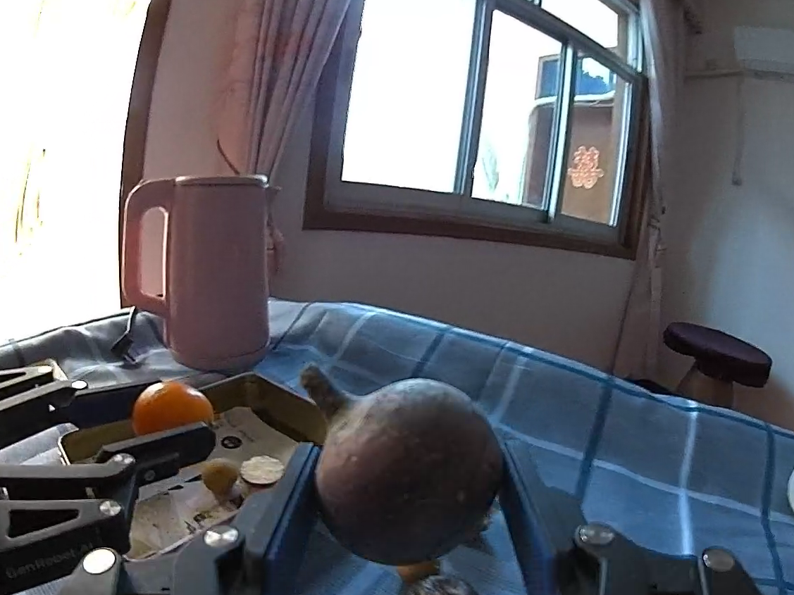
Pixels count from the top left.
Not the length, the width: how wide is the dull purple-brown stemmed fruit at (410, 465)?
4.4 centimeters.
How far away from the viewer does the dull purple-brown stemmed fruit at (410, 465) sit?
9.0 centimeters.
